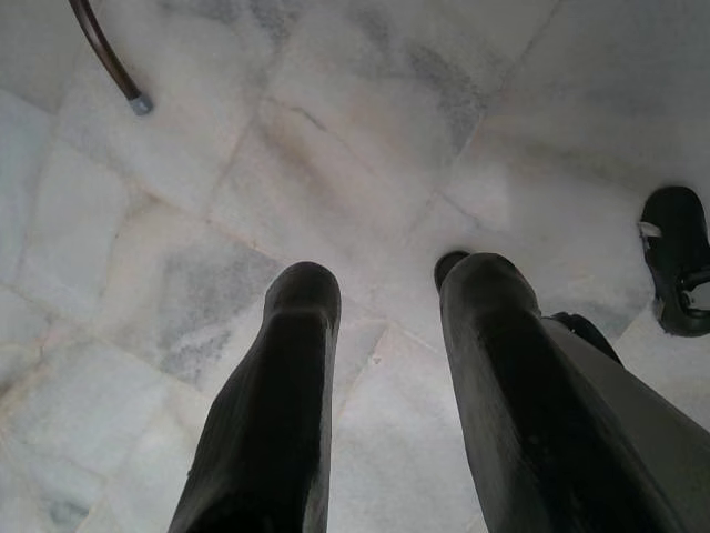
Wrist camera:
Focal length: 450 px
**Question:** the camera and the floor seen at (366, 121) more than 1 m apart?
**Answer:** No

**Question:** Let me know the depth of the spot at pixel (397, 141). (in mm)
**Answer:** Around 558 mm.

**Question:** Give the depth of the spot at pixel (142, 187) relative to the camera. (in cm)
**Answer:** Approximately 61.6 cm.

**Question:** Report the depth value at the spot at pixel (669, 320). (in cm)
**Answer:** It's about 52.9 cm away.

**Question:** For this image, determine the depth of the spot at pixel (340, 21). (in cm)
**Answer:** Roughly 54.4 cm.

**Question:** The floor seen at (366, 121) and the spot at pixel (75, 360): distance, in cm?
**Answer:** About 55.8 cm apart.

